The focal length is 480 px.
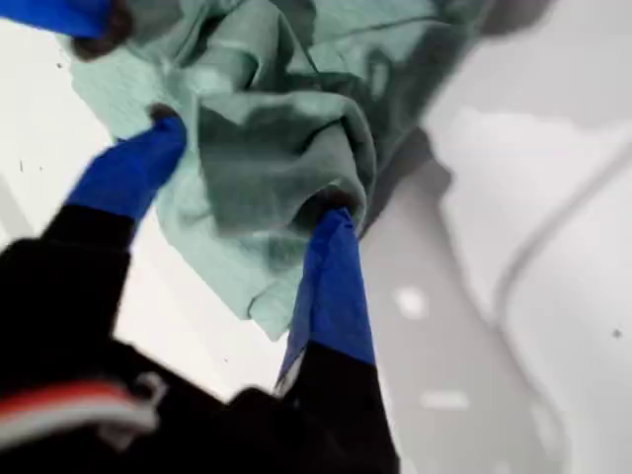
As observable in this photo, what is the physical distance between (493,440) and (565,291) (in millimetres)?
78

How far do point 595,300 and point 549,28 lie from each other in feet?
0.333

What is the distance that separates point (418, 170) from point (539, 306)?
7.3 centimetres

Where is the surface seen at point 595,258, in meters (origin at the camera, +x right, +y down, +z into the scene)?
(0.105, 0.008, 0.182)

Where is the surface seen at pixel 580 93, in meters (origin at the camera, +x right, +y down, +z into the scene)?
(0.093, -0.050, 0.170)

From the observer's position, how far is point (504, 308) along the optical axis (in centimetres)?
20.1

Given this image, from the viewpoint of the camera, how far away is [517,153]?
0.184 meters

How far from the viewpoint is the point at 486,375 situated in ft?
0.698

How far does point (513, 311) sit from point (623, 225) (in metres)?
0.052

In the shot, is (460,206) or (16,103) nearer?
(460,206)

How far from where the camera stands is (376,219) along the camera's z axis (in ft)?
0.701

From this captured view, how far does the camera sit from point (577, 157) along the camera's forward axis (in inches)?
6.92

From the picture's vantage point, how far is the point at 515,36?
0.174 m

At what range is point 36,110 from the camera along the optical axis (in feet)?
0.977

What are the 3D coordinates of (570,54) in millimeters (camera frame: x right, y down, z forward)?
(89, -63, 169)

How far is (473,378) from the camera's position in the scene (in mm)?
216

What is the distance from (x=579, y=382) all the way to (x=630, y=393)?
0.018 m

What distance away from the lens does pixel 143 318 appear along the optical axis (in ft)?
1.042

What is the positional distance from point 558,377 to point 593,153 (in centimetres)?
9.1

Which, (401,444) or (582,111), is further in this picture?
(401,444)
